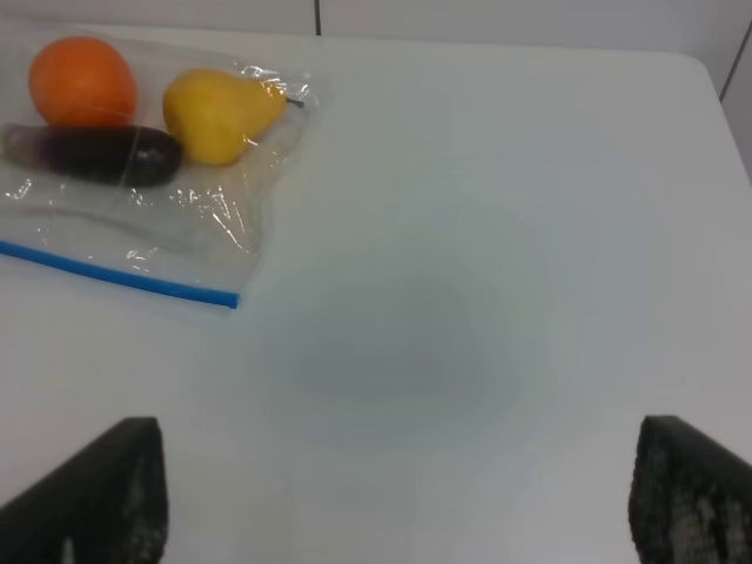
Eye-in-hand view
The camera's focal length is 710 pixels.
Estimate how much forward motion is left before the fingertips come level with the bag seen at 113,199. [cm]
39.4 centimeters
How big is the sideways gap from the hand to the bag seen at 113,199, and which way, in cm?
left by 17.6 centimeters
